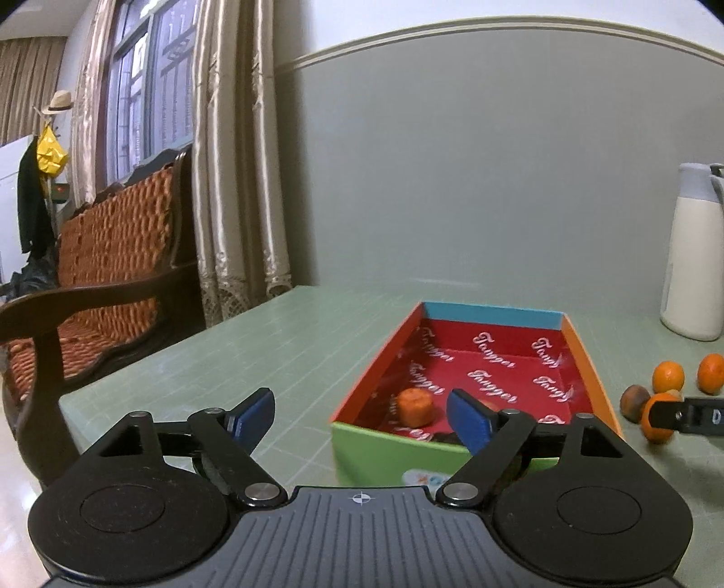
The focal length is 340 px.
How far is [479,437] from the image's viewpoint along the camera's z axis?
4.14 inches

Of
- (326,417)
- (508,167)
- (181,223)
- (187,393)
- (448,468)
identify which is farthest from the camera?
(181,223)

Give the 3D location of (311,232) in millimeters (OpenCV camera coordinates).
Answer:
(-113, -183, 749)

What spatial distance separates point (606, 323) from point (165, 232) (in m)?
0.959

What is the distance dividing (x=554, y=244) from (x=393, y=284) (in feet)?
1.074

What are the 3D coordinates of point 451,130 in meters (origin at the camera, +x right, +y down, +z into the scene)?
(0.167, -0.336, 0.543)

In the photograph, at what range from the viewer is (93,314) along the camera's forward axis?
1.017 metres

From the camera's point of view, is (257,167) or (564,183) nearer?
(564,183)

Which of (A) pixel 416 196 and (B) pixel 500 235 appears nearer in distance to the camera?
(B) pixel 500 235

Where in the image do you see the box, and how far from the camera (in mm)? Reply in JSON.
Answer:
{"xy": [385, 441], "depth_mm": 168}

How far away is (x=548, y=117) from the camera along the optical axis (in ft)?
1.478

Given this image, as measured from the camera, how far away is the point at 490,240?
57.1 cm

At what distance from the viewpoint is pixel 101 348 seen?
80.3cm

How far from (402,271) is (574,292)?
0.339m

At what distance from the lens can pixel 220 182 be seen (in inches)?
24.82

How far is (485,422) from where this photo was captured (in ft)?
0.339

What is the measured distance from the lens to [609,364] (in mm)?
313

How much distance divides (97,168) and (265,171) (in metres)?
1.471
